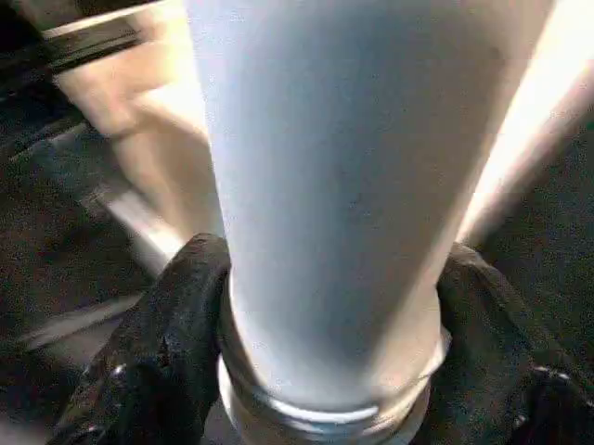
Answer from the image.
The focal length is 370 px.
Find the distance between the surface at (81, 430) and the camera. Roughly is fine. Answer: 5 centimetres
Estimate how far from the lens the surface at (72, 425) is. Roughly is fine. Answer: 6 centimetres
